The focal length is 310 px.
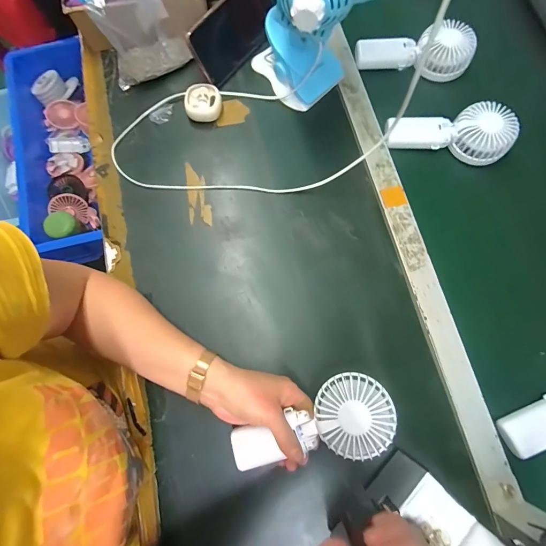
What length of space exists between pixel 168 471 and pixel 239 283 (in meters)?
0.243

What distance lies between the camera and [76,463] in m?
0.234

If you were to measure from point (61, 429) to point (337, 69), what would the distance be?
55.6cm

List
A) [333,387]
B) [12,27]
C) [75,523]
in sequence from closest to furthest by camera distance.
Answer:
1. [75,523]
2. [333,387]
3. [12,27]

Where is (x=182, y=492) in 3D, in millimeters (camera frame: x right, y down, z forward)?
(-107, 259, 369)

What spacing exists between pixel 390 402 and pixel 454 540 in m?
0.125

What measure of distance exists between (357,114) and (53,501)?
1.902 ft

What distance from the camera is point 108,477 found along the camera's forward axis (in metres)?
0.257

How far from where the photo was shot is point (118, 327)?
1.149 ft

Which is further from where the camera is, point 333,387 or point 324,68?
point 324,68

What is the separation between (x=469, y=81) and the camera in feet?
1.942

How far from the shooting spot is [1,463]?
0.635 feet

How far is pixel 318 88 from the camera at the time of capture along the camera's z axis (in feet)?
1.571

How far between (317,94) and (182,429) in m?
0.513

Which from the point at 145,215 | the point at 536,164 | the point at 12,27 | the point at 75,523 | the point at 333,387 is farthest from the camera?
the point at 12,27

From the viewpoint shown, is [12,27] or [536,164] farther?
[12,27]

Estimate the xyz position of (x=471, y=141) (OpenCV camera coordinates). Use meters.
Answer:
(0.288, -0.191, 0.453)

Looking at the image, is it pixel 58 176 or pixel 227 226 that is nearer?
pixel 227 226

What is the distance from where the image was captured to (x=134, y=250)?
441 millimetres

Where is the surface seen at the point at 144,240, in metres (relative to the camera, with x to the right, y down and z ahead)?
(-0.182, -0.047, 0.444)

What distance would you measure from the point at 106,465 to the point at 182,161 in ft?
1.274

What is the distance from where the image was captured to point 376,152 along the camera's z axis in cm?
47.7

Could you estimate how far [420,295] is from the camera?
42.6cm
